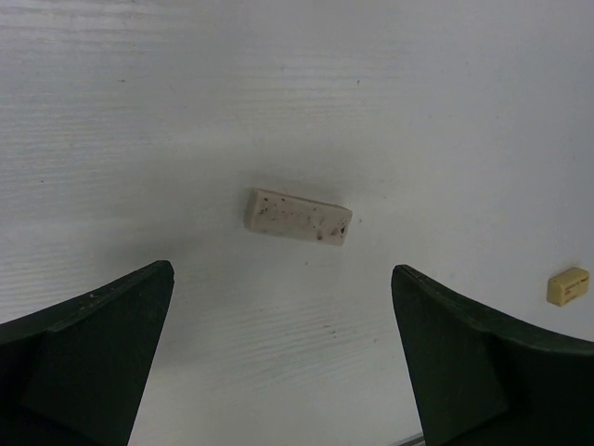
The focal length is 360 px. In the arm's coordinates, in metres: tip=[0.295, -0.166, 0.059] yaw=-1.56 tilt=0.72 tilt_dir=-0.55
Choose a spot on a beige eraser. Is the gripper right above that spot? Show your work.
Beige eraser: at (297, 217)
Going straight down, the gripper lands at: (249, 240)
Gap right in the image ≈ 0.021 m
Gap up in the image ≈ 0.013 m
Image right, in the arm's axes = (cos(yaw), sin(yaw)) = (cos(-1.56), sin(-1.56)) = (0.011, -1.000)
Image up, in the arm's axes = (-sin(yaw), cos(yaw)) = (1.000, 0.011)
Move = gap right · image right + gap up · image up = 0.021 · (0.011, -1.000) + 0.013 · (1.000, 0.011) = (0.013, -0.021) m
Goal = tip + move = (0.295, -0.166) + (0.013, -0.021) = (0.308, -0.187) m
Length of the move = √(0.013² + (-0.021)²) = 0.025 m
Lined up (within 0.02 m)? 0.025 ≥ 0.02, so no
